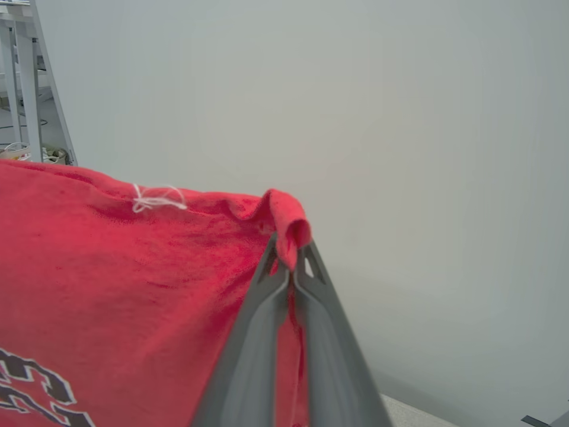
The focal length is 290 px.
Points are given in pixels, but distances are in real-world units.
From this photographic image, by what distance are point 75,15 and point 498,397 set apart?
106.1 cm

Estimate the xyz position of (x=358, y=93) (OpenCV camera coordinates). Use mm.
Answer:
(95, -154, 375)

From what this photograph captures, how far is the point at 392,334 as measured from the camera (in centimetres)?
54.0

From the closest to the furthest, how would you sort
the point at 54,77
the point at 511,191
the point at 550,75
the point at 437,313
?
1. the point at 550,75
2. the point at 511,191
3. the point at 437,313
4. the point at 54,77

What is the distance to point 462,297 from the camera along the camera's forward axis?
44.1 centimetres

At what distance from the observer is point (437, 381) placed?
54.2 cm

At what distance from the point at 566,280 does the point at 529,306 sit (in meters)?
0.063

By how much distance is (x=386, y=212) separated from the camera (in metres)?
0.433

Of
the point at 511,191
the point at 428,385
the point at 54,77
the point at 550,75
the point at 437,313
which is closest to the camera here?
the point at 550,75

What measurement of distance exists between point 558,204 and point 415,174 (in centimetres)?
15.8

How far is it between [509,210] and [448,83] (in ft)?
0.560

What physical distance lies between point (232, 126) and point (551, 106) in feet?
1.368

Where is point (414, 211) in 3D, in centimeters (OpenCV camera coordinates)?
(18.4, -0.2, 41.3)

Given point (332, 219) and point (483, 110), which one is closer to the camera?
point (483, 110)

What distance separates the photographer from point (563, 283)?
14.24 inches

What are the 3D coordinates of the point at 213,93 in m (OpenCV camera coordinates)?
(-0.120, -0.199, 0.482)

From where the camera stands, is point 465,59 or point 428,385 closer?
point 465,59

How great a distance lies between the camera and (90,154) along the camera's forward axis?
750mm

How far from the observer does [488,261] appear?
396 mm

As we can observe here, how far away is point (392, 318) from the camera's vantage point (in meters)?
0.522

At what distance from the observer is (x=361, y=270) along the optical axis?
0.506m

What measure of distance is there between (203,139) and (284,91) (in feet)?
0.642

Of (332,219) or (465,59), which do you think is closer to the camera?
(465,59)
